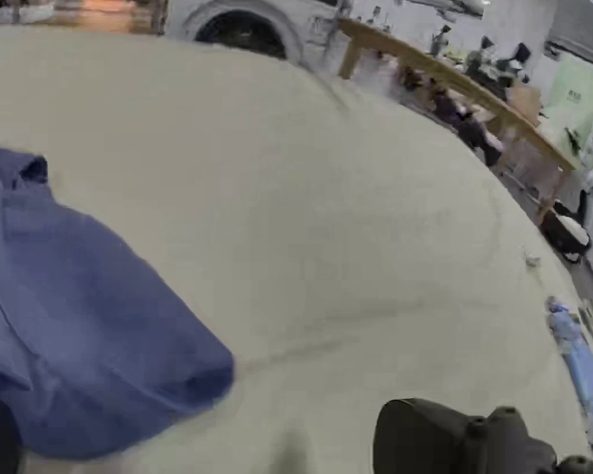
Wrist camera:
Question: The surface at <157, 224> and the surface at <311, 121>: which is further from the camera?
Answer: Between the surface at <157, 224> and the surface at <311, 121>, the object deeper in the scene is the surface at <311, 121>.

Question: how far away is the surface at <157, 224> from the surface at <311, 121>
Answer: The real-world distance between the surface at <311, 121> and the surface at <157, 224> is approximately 309 mm.

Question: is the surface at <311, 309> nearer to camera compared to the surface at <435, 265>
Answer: Yes

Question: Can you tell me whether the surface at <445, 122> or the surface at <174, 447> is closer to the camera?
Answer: Comparing how far the surface at <445, 122> and the surface at <174, 447> are from the camera, the nearer is the surface at <174, 447>.

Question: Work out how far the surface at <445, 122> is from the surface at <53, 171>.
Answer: The estimated distance from the surface at <53, 171> to the surface at <445, 122> is 5053 mm.

